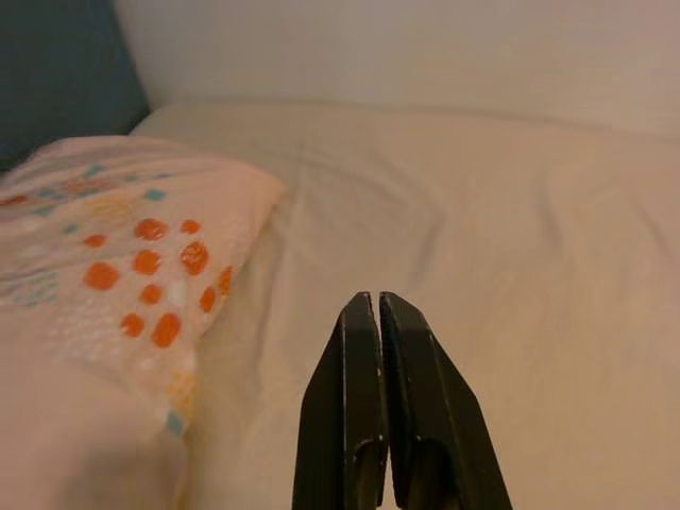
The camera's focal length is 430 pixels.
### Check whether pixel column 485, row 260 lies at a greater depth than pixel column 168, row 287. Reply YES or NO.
YES

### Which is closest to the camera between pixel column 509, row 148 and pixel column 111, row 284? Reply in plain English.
pixel column 111, row 284

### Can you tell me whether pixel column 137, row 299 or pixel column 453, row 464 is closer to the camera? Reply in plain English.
pixel column 453, row 464

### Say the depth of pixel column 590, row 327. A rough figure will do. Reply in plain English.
Close to 52 cm.

